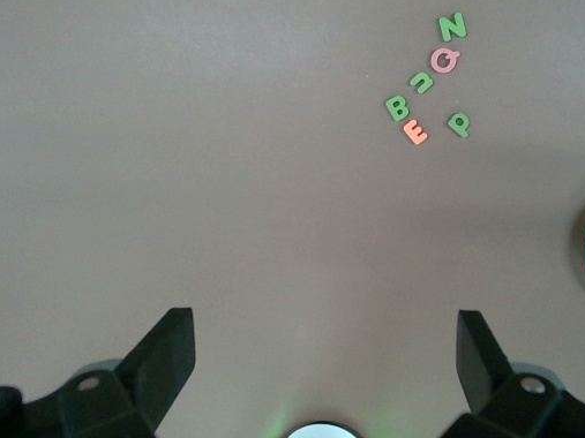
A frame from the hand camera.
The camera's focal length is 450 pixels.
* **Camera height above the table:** 0.622m
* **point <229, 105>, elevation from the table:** 0.000m
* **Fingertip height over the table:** 0.473m
